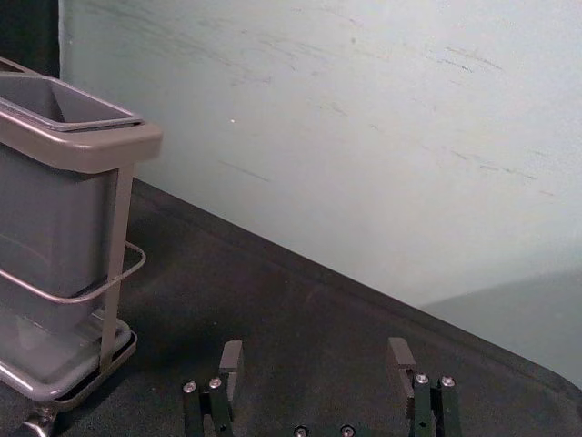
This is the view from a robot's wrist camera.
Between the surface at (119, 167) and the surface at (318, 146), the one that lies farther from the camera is the surface at (318, 146).
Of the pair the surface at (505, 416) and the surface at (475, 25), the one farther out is the surface at (475, 25).
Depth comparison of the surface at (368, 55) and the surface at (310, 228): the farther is the surface at (310, 228).
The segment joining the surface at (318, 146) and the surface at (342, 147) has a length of 45 mm.
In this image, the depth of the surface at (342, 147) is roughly 668 mm.
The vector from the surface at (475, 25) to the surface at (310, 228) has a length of 445 mm.
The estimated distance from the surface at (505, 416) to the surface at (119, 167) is 368 mm.
